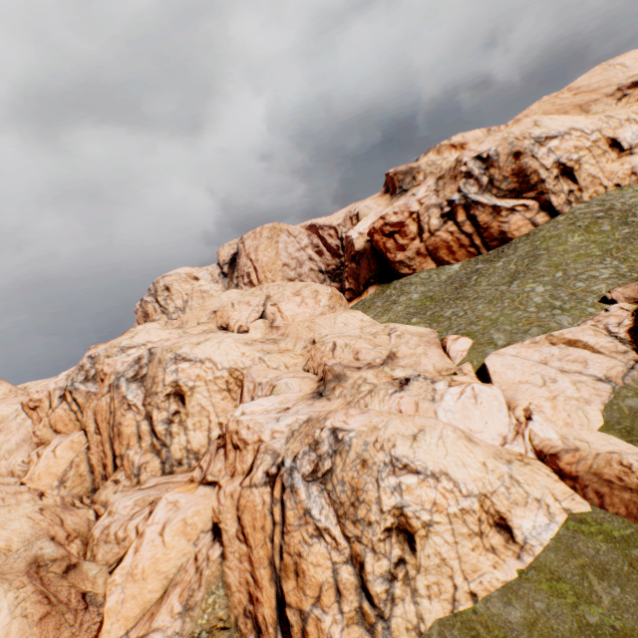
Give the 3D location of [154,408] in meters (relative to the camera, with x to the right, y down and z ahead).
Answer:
(-16.50, 8.92, 31.91)

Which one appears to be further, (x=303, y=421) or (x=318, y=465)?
(x=303, y=421)

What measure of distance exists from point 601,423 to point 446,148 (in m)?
63.2

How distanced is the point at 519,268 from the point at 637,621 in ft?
104

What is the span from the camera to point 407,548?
13281 millimetres

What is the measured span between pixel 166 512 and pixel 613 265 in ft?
136

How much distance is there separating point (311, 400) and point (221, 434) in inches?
287

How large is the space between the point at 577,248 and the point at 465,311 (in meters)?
13.1

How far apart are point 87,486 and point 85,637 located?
25.1 meters

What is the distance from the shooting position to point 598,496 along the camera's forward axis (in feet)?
45.8

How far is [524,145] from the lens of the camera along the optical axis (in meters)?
42.2

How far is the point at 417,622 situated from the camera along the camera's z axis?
41.6ft

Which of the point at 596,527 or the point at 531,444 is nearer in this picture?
the point at 596,527

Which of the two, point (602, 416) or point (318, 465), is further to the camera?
point (602, 416)

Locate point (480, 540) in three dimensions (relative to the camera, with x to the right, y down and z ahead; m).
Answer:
(6.86, 9.39, 13.50)

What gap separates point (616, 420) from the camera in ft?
57.2

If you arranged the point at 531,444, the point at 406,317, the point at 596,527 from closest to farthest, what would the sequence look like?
the point at 596,527 → the point at 531,444 → the point at 406,317

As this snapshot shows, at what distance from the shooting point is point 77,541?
21469 millimetres

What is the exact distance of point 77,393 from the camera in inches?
1695

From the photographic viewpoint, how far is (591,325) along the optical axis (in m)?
22.4

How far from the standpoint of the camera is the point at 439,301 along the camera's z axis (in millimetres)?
40156

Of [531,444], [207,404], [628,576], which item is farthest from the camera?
[207,404]

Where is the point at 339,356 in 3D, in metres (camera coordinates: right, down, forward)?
(2.02, 3.70, 31.61)
